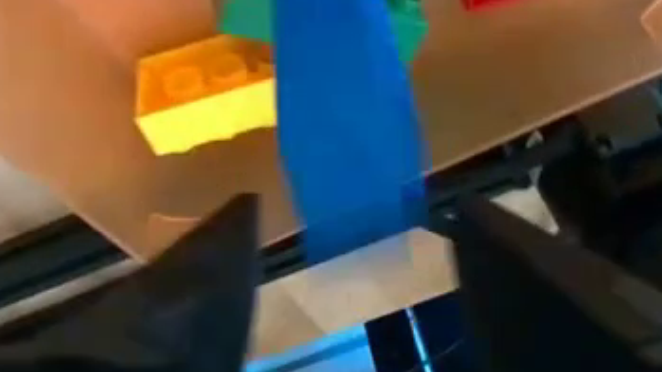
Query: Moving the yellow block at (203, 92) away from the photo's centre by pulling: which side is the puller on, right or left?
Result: Left
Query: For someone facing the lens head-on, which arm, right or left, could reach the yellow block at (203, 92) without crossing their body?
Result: Right
